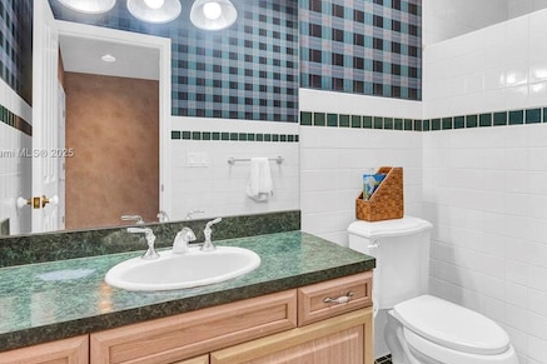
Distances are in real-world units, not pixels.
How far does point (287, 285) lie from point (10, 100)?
42.9 inches

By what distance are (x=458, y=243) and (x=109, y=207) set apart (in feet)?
5.84

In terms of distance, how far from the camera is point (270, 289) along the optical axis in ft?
3.90

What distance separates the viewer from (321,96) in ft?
6.43

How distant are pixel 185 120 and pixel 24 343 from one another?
96cm

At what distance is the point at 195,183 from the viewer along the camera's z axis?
168cm

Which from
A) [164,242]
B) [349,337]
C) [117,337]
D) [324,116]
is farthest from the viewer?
[324,116]

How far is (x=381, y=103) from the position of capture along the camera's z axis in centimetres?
214

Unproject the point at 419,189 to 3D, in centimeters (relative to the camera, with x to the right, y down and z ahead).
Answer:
(89, 4, 232)

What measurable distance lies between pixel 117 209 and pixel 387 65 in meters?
1.56

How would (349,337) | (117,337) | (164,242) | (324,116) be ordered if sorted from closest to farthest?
1. (117,337)
2. (349,337)
3. (164,242)
4. (324,116)

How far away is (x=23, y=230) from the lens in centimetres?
142

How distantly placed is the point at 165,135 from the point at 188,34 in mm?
424

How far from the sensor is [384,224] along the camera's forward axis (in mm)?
1948

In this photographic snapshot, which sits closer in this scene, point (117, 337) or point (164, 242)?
point (117, 337)

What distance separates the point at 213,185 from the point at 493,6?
2343mm

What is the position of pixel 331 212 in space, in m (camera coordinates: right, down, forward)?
(0.30, 0.15, 2.02)

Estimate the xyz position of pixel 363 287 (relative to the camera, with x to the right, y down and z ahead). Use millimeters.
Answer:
(317, 362, 1372)

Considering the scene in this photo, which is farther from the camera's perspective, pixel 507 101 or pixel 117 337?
pixel 507 101

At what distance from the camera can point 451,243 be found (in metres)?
2.21

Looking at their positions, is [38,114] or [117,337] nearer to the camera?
[117,337]

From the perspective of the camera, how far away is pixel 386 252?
192 cm

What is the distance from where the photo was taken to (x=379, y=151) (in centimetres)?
215
